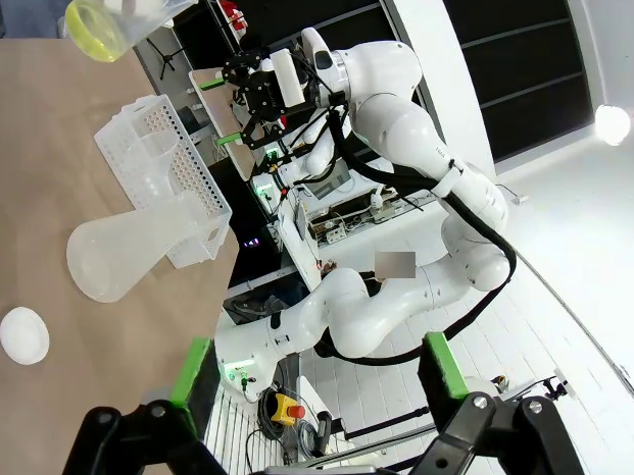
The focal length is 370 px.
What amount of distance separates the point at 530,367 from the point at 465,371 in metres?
0.54

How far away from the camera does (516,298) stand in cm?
301.8

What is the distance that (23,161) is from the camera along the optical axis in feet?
1.08

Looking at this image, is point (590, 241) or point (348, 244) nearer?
point (590, 241)

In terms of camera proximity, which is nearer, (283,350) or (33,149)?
(33,149)

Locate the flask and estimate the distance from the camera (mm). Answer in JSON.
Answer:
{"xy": [136, 257], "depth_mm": 378}

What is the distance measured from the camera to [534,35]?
4121 mm

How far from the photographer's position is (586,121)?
15.672ft

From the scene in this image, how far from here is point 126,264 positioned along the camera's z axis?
37.9 cm

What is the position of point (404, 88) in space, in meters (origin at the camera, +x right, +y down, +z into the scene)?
(0.138, -0.237, 0.540)

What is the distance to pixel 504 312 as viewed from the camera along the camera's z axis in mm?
2949

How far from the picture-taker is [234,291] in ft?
7.03

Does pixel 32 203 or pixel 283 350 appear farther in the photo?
pixel 283 350

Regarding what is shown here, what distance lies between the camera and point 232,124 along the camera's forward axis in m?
1.88

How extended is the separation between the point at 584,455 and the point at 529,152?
14.443ft

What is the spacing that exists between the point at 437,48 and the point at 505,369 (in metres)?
3.80

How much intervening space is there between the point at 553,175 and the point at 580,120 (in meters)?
1.66

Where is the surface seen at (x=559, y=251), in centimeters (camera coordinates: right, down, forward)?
(248.9, 13.4, 321.3)
